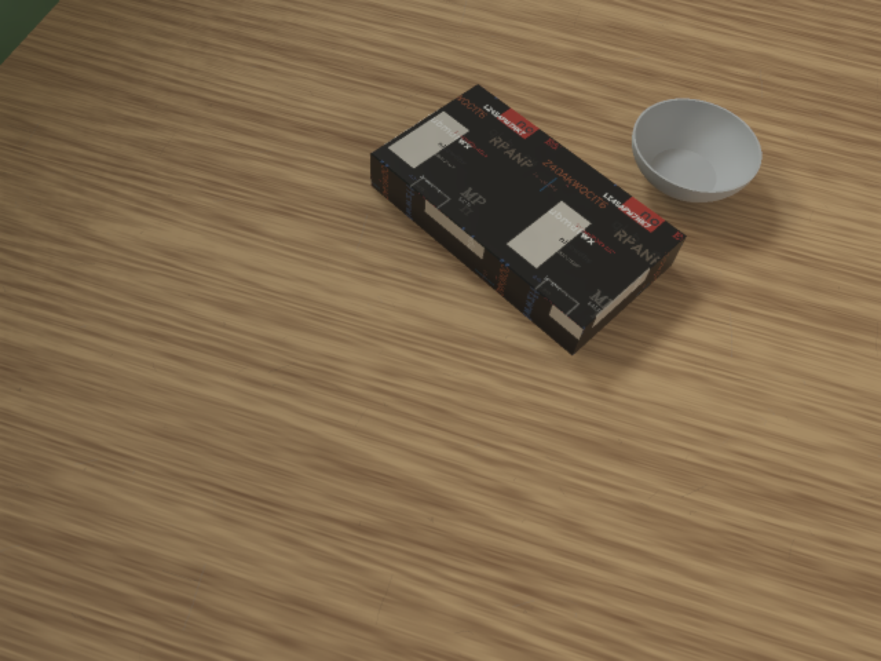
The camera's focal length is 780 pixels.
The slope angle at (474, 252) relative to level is 90°.
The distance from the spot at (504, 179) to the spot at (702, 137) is 16.6 centimeters.
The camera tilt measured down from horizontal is 58°.
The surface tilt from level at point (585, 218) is 0°.
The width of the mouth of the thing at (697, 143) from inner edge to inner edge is 8.6 centimeters.
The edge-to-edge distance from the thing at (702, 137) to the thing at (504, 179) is 2.5 centimeters.
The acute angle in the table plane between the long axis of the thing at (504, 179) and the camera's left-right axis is 46°.
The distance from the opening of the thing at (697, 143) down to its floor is 2.9 centimeters.
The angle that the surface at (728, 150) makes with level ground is 50°.
